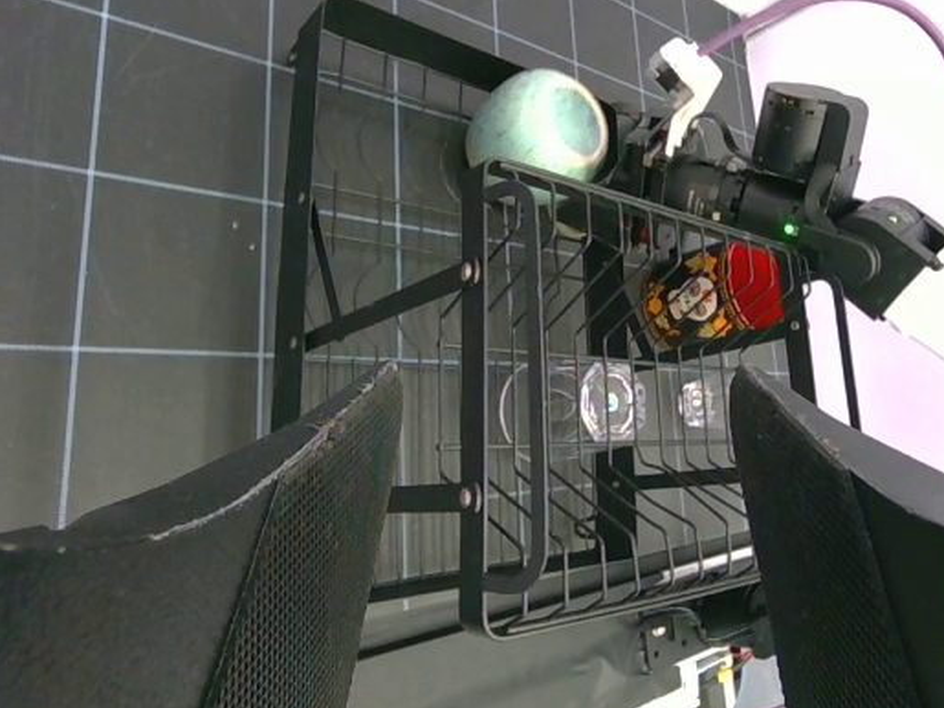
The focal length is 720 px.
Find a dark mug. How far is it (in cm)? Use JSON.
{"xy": [723, 290], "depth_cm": 68.4}
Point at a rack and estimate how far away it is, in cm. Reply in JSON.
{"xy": [592, 516], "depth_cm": 61.9}
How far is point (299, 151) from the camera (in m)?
0.483
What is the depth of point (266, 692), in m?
0.082
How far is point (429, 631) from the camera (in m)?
0.522
